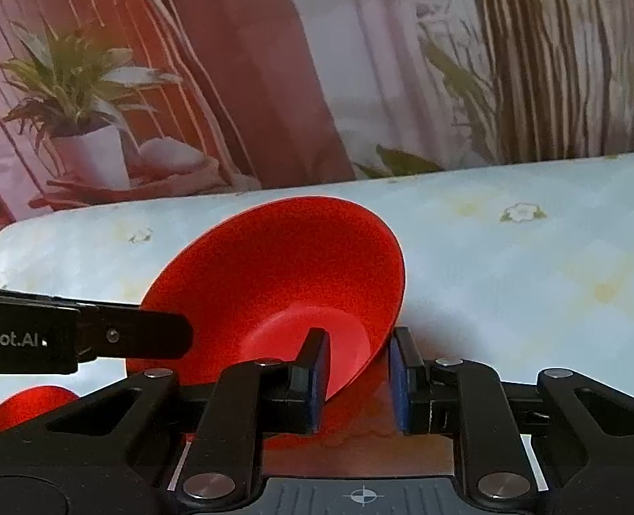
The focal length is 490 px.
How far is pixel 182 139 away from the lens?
50.7 centimetres

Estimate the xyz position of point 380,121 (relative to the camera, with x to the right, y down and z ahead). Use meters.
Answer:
(0.053, -0.114, 0.410)

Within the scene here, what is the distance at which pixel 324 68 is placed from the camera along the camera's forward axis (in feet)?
1.29

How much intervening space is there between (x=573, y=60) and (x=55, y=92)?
0.55 meters

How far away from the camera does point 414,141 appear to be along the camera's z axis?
41.1 centimetres

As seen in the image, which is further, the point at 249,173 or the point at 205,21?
the point at 249,173

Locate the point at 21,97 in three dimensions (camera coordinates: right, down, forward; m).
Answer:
(-0.395, -0.200, 0.555)

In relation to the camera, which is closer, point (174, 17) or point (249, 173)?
point (174, 17)

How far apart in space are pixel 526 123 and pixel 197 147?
12.89 inches

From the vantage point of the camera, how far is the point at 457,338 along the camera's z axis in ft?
0.76

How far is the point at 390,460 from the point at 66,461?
16.0cm

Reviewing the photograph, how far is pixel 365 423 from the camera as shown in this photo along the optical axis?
8.43 inches

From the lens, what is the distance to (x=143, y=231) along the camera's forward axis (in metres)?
0.43

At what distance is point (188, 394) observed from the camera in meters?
0.09

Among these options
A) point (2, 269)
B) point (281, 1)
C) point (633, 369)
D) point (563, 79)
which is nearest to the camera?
point (633, 369)

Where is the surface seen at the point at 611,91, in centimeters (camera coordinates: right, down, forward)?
(20.9, -11.6, 29.9)

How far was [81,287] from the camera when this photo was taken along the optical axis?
395 mm

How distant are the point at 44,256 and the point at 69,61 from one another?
21.4cm

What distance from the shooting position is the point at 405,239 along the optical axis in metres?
0.30

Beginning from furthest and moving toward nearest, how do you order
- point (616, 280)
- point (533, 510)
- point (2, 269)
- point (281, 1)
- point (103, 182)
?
point (103, 182) > point (2, 269) > point (281, 1) > point (616, 280) > point (533, 510)

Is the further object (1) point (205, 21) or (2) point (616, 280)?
(1) point (205, 21)

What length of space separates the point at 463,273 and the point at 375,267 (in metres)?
0.11

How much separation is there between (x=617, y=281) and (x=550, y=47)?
0.605ft
